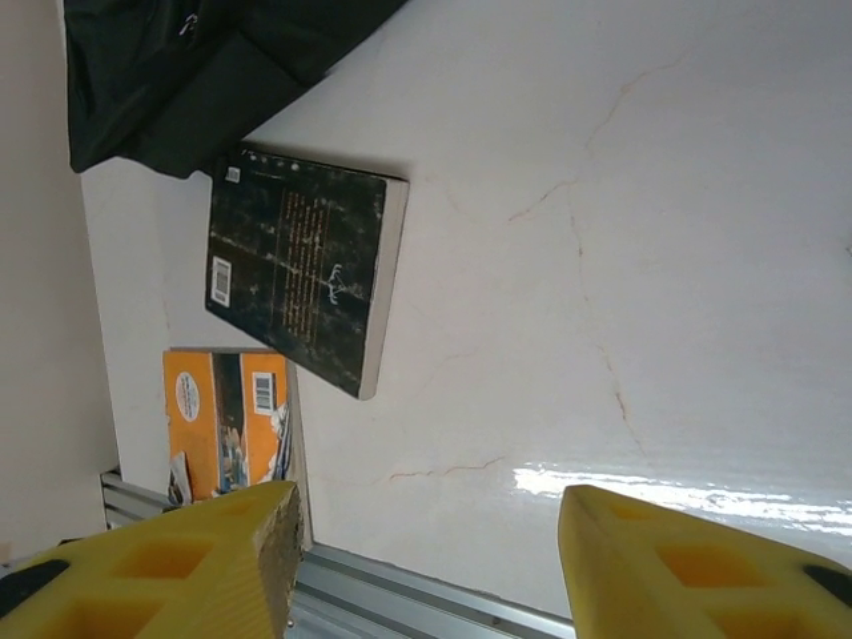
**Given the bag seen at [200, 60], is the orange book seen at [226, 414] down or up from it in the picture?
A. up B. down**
B.

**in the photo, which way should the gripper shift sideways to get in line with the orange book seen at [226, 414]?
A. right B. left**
B.

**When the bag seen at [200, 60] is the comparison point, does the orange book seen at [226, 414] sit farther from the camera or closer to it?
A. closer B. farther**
B.

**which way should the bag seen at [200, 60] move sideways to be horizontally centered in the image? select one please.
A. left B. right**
B.

